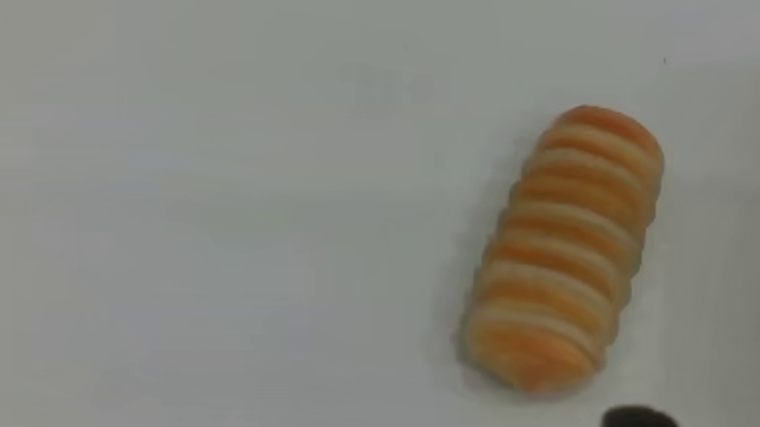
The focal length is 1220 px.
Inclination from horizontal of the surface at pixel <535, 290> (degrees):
16
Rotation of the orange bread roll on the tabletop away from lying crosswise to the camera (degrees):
68
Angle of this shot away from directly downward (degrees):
35
